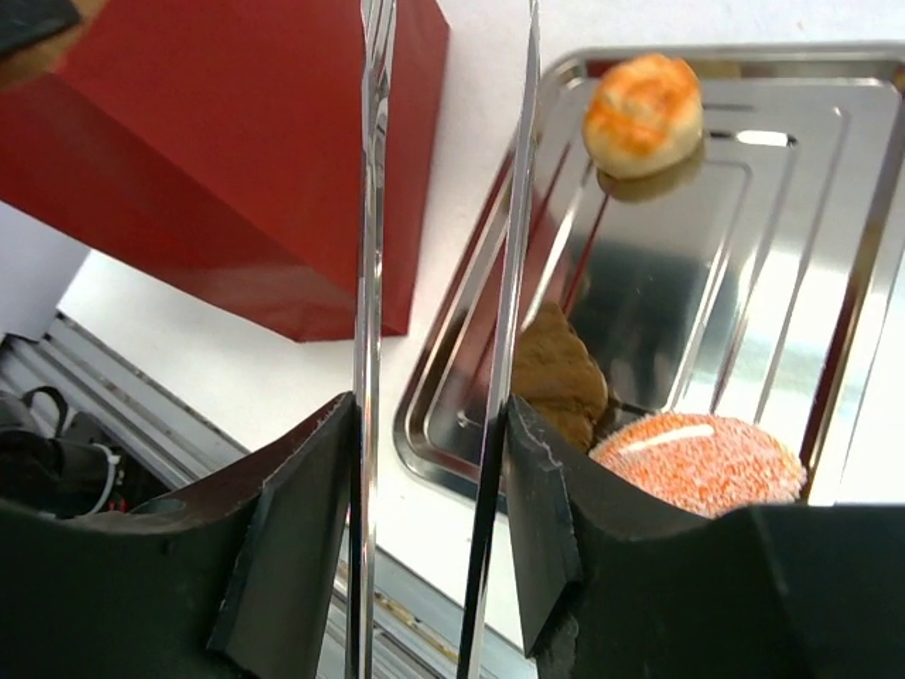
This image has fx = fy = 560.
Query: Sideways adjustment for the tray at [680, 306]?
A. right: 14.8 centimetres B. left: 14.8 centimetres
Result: A
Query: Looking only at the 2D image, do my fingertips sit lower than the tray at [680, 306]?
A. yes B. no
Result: A
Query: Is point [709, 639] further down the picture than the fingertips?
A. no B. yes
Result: B
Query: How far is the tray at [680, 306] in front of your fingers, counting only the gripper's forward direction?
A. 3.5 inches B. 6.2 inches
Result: B
